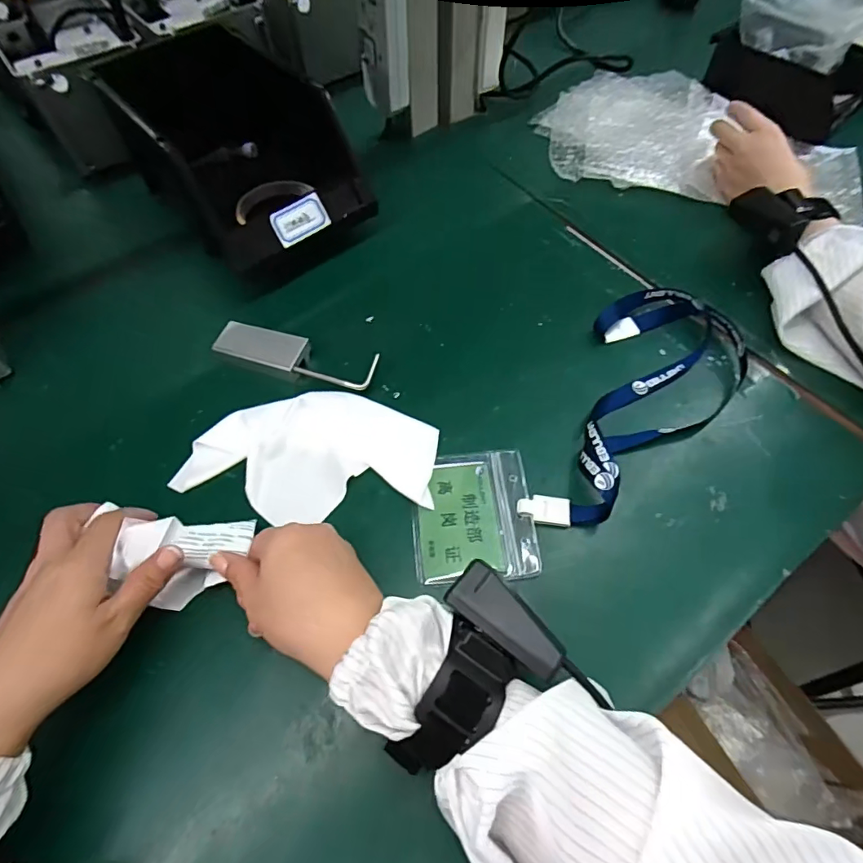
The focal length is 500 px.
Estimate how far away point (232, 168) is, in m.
0.45
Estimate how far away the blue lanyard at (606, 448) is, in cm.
40.4
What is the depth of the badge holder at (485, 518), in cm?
36.9
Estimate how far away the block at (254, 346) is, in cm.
44.5
